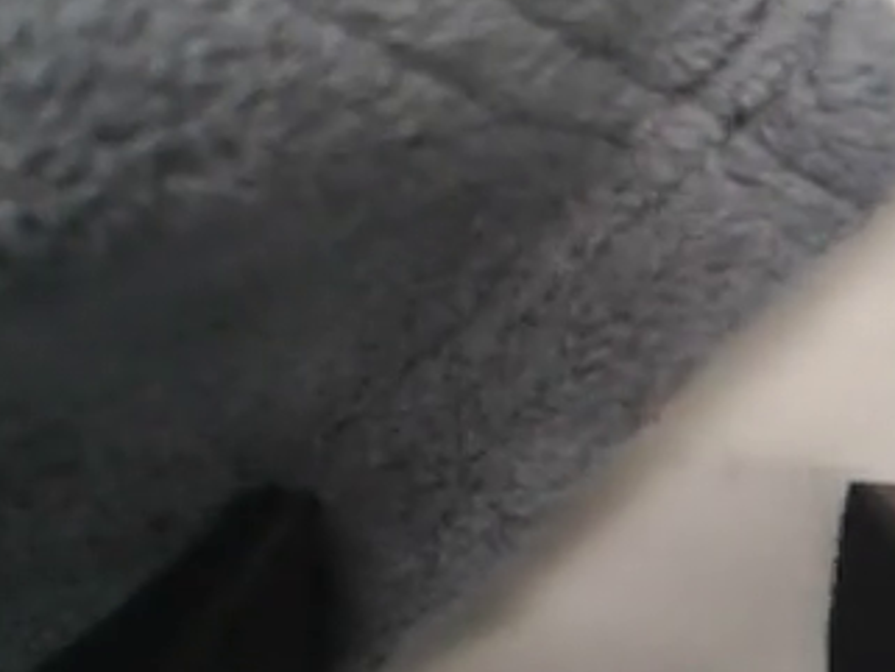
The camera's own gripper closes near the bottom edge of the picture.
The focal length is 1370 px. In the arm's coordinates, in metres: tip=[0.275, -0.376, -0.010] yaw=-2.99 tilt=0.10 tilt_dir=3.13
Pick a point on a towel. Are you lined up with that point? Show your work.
Towel: at (101, 93)
Where the gripper would land: (582, 606)
Offset right in the image ≈ -0.034 m
Offset up in the image ≈ 0.052 m
Image right, in the arm's axes = (cos(yaw), sin(yaw)) = (cos(-2.99), sin(-2.99)) = (-0.989, -0.151)
Image up, in the arm's axes = (-sin(yaw), cos(yaw)) = (0.151, -0.989)
Move = offset right × image right + offset up × image up = -0.034 × (-0.989, -0.151) + 0.052 × (0.151, -0.989) = (0.041, -0.046) m
Goal = tip + move = (0.275, -0.376) + (0.041, -0.046) = (0.316, -0.422) m
Length of the move = √(0.041² + (-0.046)²) = 0.062 m
Lined up (within 0.02 m)? 0.062 ≥ 0.02, so no
